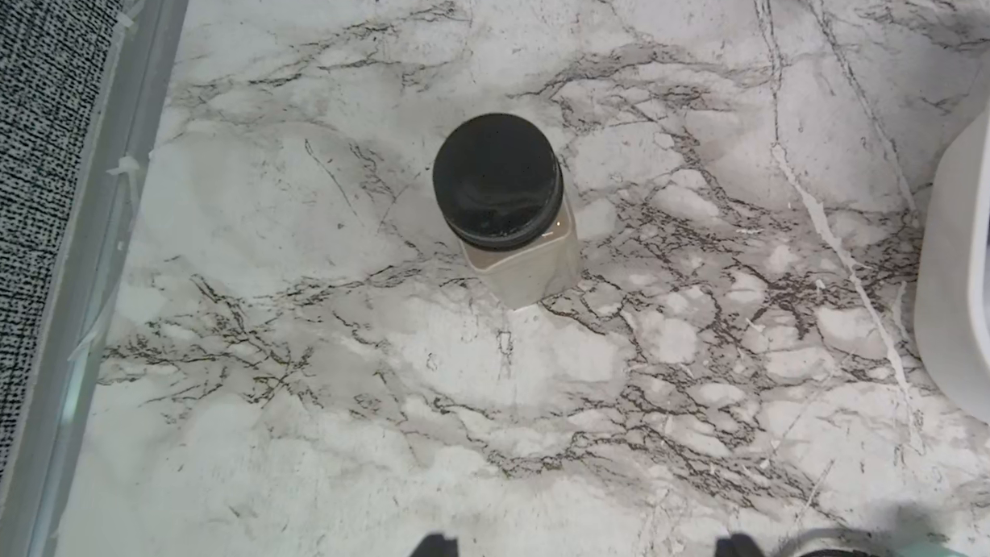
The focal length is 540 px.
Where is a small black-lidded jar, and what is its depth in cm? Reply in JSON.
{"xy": [497, 175], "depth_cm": 17.7}
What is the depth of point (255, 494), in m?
0.256
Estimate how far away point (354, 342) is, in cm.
27.1
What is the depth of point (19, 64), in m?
0.314
